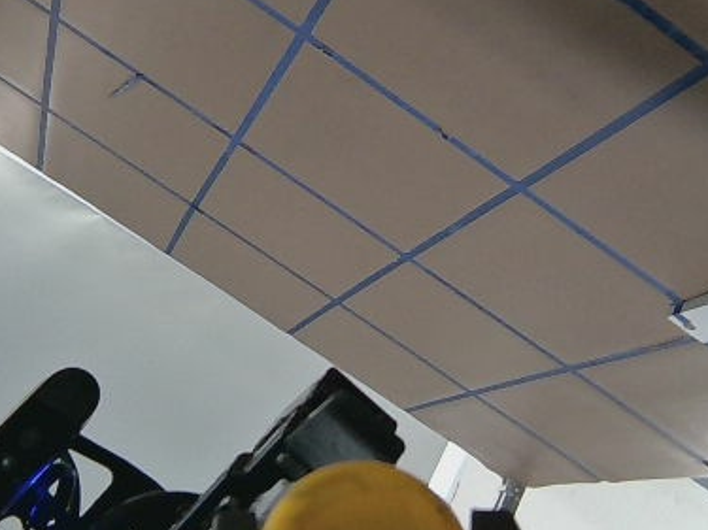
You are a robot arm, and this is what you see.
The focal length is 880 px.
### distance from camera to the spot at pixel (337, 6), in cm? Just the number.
71.4

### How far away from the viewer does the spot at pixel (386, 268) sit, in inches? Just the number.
42.4

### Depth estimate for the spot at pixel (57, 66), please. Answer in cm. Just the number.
103.4

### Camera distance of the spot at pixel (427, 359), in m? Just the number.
1.253

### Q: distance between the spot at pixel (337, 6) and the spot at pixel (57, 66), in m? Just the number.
0.470

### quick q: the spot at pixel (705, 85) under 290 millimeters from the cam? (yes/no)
No.

